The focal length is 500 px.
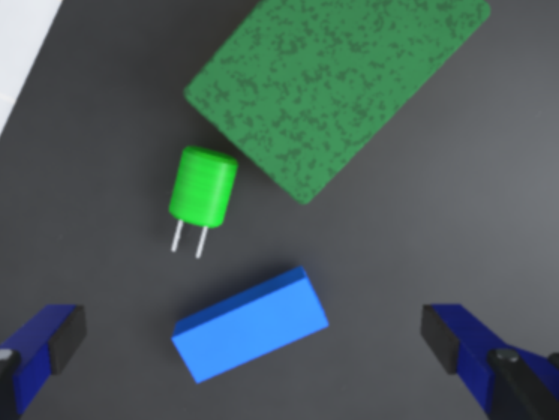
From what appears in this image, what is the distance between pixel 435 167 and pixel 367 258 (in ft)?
0.193

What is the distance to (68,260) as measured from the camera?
262mm

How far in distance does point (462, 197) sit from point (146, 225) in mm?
166

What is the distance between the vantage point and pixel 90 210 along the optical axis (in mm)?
257

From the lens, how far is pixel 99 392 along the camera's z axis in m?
0.281

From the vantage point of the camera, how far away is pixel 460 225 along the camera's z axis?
27.2 cm

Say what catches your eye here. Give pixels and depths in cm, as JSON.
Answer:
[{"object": "block", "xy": [249, 324], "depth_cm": 25.7}, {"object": "sponge", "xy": [333, 57], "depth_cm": 21.0}, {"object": "charger", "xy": [201, 189], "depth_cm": 23.6}]

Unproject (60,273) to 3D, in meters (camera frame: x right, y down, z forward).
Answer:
(-0.118, 0.034, 0.264)

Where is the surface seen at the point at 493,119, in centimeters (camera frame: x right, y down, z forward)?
(10.7, -4.5, 26.0)

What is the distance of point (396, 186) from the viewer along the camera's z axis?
265 mm

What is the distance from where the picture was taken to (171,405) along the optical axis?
0.938 ft

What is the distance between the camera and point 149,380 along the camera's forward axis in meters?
0.281

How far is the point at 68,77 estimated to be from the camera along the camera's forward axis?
241 millimetres
